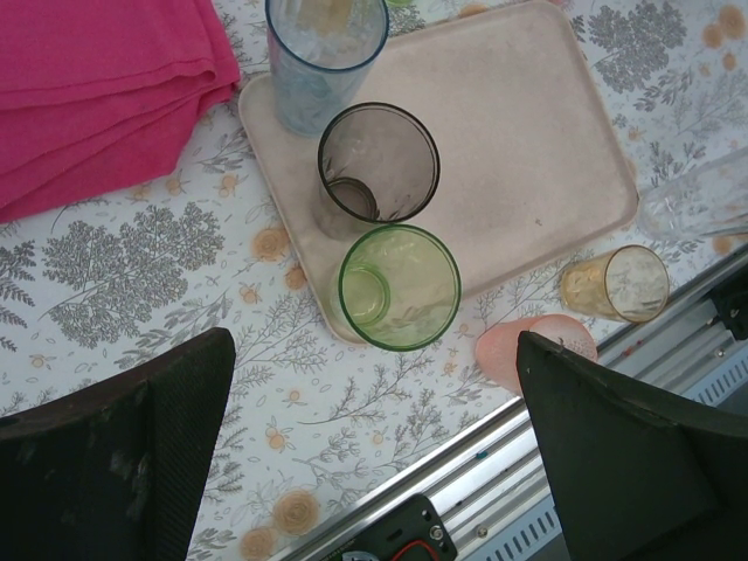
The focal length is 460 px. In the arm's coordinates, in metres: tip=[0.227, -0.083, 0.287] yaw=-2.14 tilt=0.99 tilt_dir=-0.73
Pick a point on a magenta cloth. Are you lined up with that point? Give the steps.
Magenta cloth: pixel (97, 125)
Going straight down, the gripper lands at: (306, 333)
Offset right in the picture ≈ -0.174 m
Offset up in the picture ≈ 0.168 m
Picture right, in the arm's axes = (cos(yaw), sin(yaw)) = (cos(-2.14), sin(-2.14)) = (-0.539, -0.842)
Picture up, in the arm's axes = (-sin(yaw), cos(yaw)) = (0.842, -0.539)
Move = offset right × picture right + offset up × picture up = -0.174 × (-0.539, -0.842) + 0.168 × (0.842, -0.539) = (0.235, 0.056) m
Goal = tip + move = (0.227, -0.083) + (0.235, 0.056) = (0.462, -0.027) m
Distance to move = √(0.235² + 0.056²) = 0.242 m
Lined up (within 0.02 m)? 0.242 ≥ 0.02, so no
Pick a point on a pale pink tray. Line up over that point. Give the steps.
Pale pink tray: pixel (535, 181)
Going straight down, the gripper lands at: (306, 333)
Offset right in the picture ≈ 0.242 m
Offset up in the picture ≈ 0.161 m
Picture right, in the arm's axes = (cos(yaw), sin(yaw)) = (cos(-2.14), sin(-2.14)) = (-0.539, -0.842)
Picture up, in the arm's axes = (-sin(yaw), cos(yaw)) = (0.842, -0.539)
Move = offset right × picture right + offset up × picture up = 0.242 × (-0.539, -0.842) + 0.161 × (0.842, -0.539) = (0.005, -0.291) m
Goal = tip + move = (0.227, -0.083) + (0.005, -0.291) = (0.232, -0.374) m
Distance to move = √(0.005² + (-0.291)²) = 0.291 m
Already lined up (within 0.02 m)? 0.291 ≥ 0.02, so no
